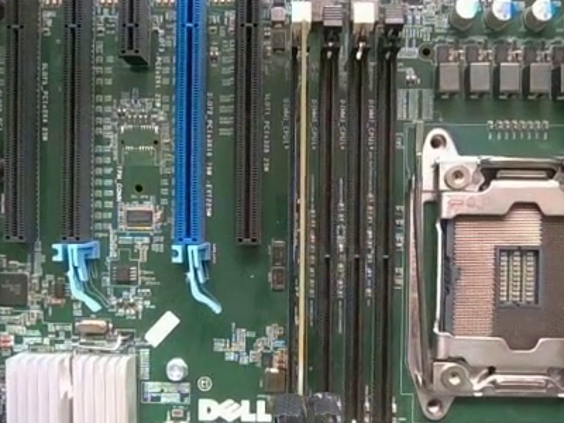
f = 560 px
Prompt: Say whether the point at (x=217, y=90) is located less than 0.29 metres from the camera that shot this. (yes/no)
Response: yes

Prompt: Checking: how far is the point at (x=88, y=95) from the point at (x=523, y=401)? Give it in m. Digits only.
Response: 0.191

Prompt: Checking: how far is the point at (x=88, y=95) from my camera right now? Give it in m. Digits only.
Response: 0.199

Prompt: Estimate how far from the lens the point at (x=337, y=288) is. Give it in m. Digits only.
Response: 0.196

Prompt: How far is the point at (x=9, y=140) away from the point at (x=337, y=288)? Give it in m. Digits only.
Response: 0.128

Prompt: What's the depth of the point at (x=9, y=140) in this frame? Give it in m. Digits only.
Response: 0.195

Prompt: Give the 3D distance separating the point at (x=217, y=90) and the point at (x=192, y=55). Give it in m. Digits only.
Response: 0.015

